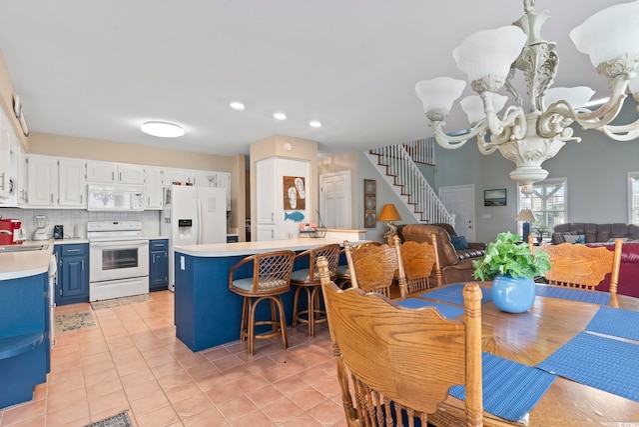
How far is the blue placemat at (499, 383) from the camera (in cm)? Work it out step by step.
Edge pixels: (448, 392), (556, 376)
Actual size: about 28.3 cm
Size in pixels = sqrt((556 - 448)^2 + (392 - 376)^2) = 109 px
Focal length: about 310 px
Depth = focal length * actual size / size in pixels = 310 * 28.3 / 109 = 80.5 cm
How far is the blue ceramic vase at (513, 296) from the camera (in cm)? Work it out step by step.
Edge pixels: (491, 294), (535, 294)
Actual size: about 19.7 cm
Size in pixels = 535 - 491 = 44 px
Depth = focal length * actual size / size in pixels = 310 * 19.7 / 44 = 138.8 cm
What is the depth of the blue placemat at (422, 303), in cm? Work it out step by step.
Edge pixels: (401, 300), (462, 314)
Actual size: about 30.2 cm
Size in pixels = sqrt((462 - 401)^2 + (314 - 300)^2) = 63 px
Depth = focal length * actual size / size in pixels = 310 * 30.2 / 63 = 148.6 cm
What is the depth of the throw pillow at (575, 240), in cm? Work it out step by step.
Edge pixels: (564, 239), (585, 239)
Actual size: about 35.4 cm
Size in pixels = 585 - 564 = 21 px
Depth = focal length * actual size / size in pixels = 310 * 35.4 / 21 = 522.6 cm
